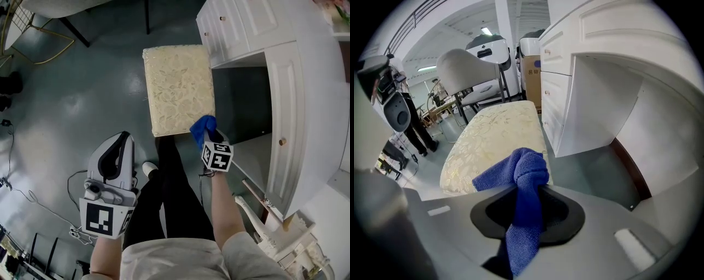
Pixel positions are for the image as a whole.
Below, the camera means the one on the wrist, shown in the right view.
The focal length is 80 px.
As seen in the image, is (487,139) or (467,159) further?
(487,139)

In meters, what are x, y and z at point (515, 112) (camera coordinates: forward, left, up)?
(0.246, 0.043, 0.093)

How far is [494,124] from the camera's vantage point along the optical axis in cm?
21.2

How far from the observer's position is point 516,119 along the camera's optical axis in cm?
21.6

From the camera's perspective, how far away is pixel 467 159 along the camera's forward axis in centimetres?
14.0

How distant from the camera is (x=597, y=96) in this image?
266 mm

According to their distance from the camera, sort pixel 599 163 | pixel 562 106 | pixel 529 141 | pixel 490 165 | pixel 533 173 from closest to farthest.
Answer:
pixel 533 173, pixel 490 165, pixel 529 141, pixel 562 106, pixel 599 163

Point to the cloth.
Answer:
(524, 171)

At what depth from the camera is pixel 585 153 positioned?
0.595 m

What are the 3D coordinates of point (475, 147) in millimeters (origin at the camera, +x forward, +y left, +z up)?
(159, 114, -12)

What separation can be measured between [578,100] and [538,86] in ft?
2.139

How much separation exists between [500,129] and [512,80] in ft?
3.479

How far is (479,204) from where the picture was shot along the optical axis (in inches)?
2.04

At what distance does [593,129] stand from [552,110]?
0.282 m

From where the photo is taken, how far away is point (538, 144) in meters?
0.153

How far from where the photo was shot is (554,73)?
313mm

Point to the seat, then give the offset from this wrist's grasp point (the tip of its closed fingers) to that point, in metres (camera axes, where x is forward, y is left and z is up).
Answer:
(495, 137), offset (0.067, 0.066, 0.063)

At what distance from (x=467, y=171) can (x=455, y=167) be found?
3.9cm

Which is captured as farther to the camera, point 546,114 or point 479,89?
point 479,89
